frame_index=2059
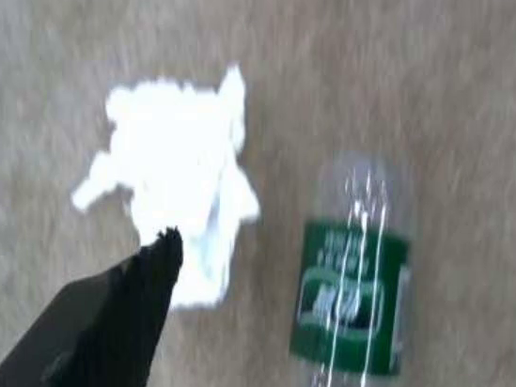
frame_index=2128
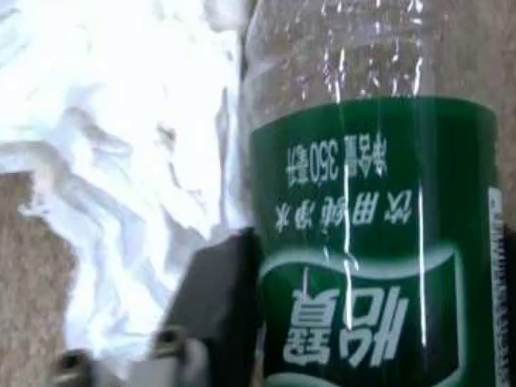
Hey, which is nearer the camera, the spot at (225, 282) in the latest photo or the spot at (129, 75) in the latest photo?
The spot at (225, 282) in the latest photo.

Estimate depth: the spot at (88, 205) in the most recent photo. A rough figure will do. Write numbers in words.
Fifteen centimetres.

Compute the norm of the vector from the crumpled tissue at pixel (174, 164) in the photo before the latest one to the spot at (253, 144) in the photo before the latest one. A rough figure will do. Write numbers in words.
Five centimetres.

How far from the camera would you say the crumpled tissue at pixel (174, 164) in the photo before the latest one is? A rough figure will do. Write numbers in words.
Twenty-six centimetres.

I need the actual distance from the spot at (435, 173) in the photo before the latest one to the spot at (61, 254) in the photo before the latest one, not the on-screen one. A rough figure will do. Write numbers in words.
Twenty-two centimetres.

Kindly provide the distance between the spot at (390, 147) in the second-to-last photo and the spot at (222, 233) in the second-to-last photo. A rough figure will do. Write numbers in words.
Eleven centimetres.

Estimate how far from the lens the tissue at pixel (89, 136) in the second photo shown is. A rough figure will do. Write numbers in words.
Sixteen centimetres.

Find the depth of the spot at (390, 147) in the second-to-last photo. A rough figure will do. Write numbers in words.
Twenty-seven centimetres.

